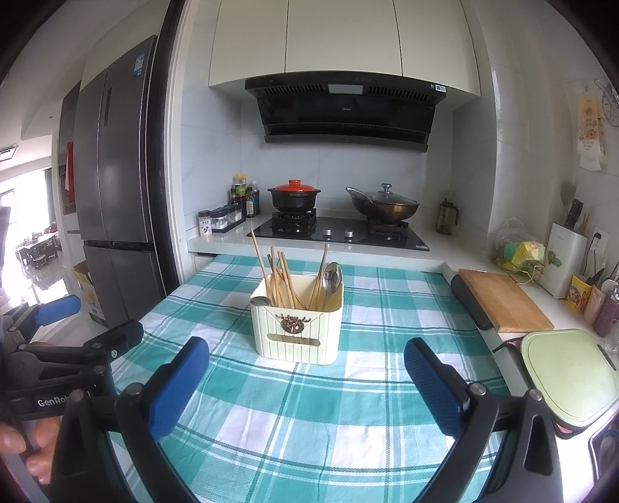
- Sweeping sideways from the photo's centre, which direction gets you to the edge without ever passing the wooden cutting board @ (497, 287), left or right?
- left
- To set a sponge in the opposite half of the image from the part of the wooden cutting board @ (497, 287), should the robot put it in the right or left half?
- left
